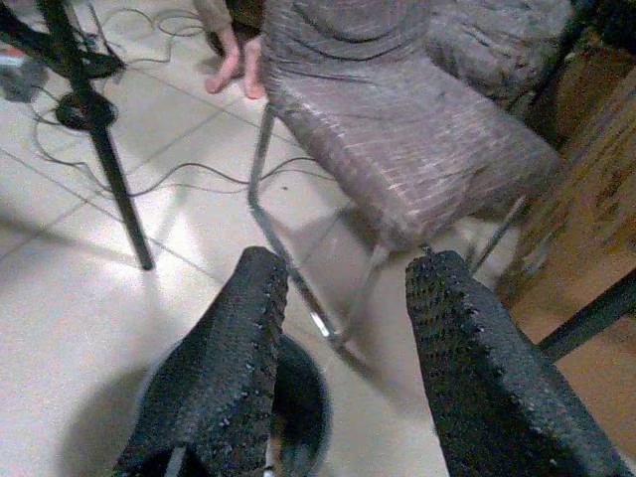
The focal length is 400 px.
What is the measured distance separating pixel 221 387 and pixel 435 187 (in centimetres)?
52.6

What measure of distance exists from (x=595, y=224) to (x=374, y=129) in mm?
356

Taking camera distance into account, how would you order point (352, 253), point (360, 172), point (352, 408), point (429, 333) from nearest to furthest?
point (429, 333), point (360, 172), point (352, 408), point (352, 253)

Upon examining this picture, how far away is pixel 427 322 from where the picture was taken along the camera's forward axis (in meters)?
0.092

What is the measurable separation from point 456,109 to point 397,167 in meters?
0.207

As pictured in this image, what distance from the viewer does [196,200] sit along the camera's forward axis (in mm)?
1002

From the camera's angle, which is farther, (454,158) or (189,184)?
(189,184)

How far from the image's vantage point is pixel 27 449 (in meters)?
0.634

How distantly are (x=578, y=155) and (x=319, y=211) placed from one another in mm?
606

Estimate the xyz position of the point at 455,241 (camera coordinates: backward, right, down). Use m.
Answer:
(-1.015, 0.354, 0.023)

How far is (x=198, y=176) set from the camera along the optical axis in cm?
105.4

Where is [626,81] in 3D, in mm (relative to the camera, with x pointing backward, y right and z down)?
(-859, 669, -324)

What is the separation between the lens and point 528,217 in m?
1.049

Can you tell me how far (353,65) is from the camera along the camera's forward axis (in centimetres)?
72.7

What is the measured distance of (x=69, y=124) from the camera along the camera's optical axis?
110.0 cm

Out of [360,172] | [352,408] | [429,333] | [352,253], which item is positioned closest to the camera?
[429,333]

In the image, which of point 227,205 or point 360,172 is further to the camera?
point 227,205

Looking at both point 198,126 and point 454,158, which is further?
point 198,126

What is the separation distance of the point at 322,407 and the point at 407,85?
1.785 ft

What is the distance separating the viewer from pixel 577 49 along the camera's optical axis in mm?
1106

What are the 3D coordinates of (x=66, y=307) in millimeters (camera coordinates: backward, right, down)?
(-789, -491, 147)

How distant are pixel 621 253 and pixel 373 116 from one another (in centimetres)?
38.3

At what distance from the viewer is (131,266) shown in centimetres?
86.3
